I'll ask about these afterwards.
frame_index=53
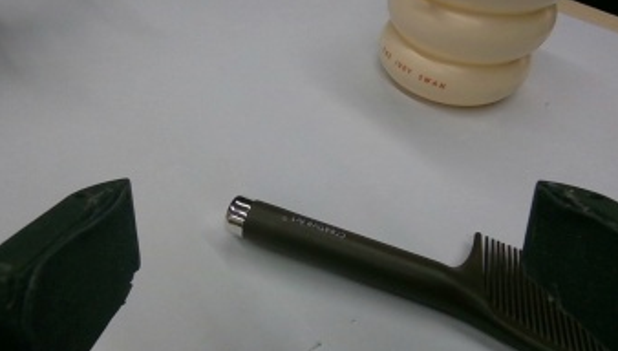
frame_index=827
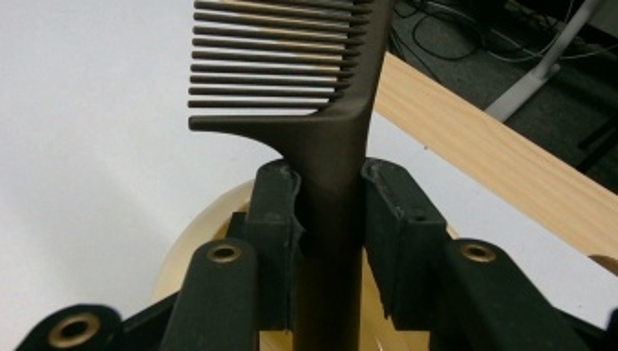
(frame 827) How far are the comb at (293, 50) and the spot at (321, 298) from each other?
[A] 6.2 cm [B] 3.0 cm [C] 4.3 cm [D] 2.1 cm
A
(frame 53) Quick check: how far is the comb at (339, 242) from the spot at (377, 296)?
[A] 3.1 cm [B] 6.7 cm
A
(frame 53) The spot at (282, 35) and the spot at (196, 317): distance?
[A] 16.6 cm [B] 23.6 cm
B
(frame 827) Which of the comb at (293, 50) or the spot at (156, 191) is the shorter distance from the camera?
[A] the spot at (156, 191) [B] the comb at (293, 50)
B
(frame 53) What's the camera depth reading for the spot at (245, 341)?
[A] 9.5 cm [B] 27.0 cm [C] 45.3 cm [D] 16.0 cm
D
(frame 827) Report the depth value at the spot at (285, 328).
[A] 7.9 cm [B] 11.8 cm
A
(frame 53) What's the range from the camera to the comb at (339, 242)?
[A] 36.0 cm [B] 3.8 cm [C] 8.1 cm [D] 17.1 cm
D
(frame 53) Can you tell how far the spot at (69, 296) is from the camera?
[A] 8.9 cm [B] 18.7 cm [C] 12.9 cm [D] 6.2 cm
D
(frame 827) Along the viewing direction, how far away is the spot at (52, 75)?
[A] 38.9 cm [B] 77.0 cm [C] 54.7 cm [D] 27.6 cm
D
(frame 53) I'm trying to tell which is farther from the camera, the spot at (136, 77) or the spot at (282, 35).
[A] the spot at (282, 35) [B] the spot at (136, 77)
A
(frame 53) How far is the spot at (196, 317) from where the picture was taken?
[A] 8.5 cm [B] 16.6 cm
B
